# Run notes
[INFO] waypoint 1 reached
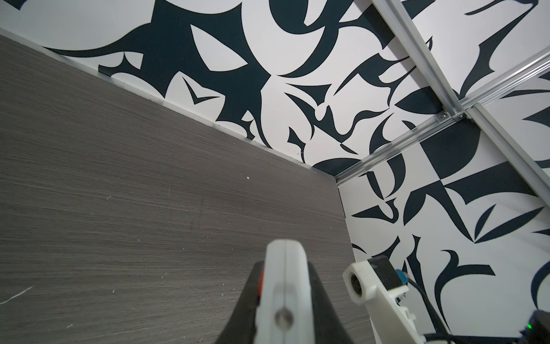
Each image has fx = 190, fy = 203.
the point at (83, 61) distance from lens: 0.376 m
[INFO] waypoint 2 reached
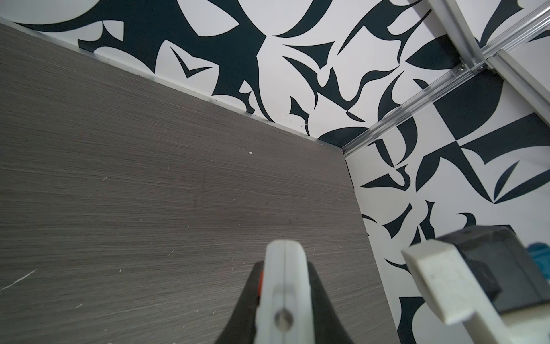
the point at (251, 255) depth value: 0.358 m
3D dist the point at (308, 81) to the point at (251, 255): 0.407 m
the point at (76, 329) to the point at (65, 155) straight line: 0.204 m
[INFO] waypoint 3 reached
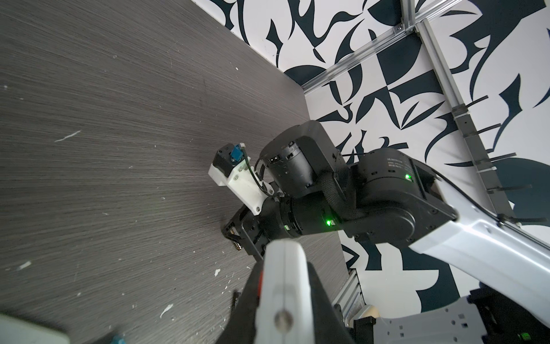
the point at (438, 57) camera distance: 0.598 m
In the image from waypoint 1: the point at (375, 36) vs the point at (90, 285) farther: The point at (375, 36)
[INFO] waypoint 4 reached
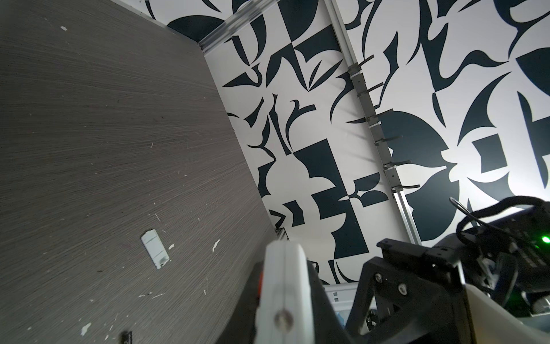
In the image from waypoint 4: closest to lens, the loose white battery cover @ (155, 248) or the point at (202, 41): The loose white battery cover @ (155, 248)
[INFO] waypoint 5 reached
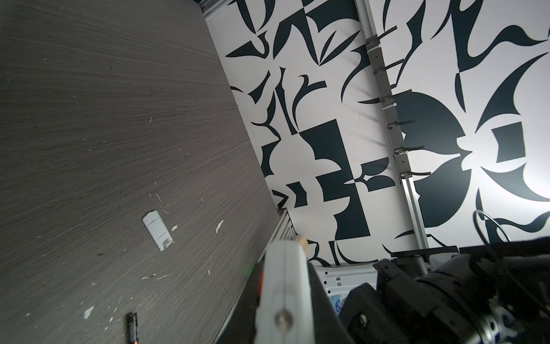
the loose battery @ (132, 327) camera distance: 0.255 m
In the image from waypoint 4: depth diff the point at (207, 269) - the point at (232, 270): -0.063 m
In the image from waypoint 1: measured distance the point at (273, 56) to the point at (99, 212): 0.397 m
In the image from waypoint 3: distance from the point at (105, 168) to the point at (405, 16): 0.833 m
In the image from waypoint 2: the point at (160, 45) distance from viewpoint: 0.381 m
